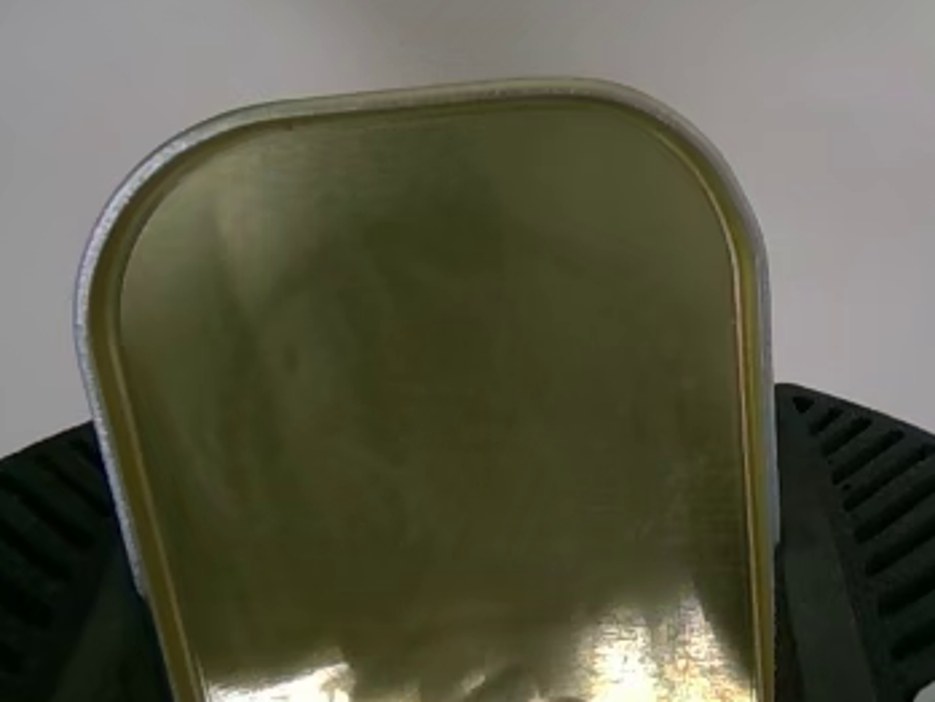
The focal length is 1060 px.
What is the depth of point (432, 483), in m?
0.090
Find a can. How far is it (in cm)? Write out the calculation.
Pixel: (424, 346)
Edges: (130, 554), (772, 529)
Apparent size = √((772 - 130)² + (554 - 529)²) = 642 px
Real size ≈ 5.5 cm
Distance from the camera = focal length · real size / apparent size = 1060 · 5.5 / 642 = 9.1 cm
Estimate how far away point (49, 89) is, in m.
0.233
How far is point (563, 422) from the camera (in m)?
0.090
